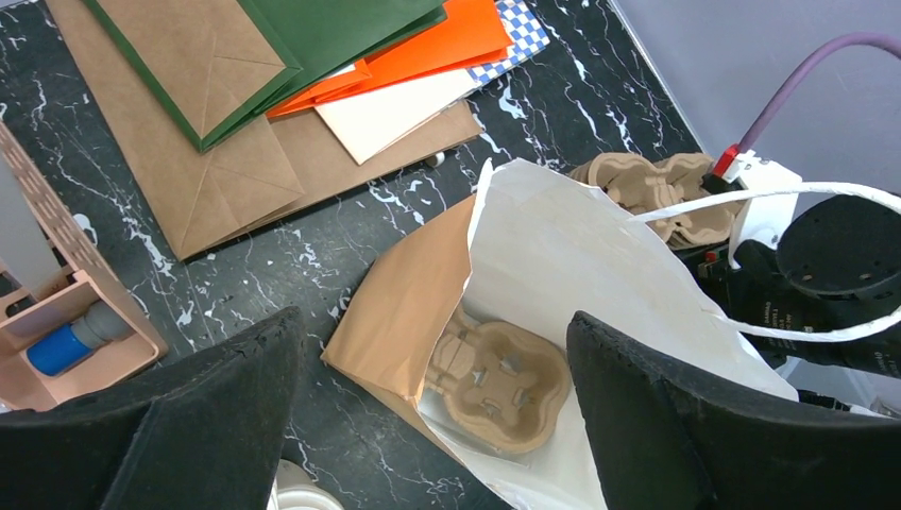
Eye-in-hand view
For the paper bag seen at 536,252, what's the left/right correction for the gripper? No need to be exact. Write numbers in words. right six centimetres
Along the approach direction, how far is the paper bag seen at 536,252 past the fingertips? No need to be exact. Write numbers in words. eleven centimetres
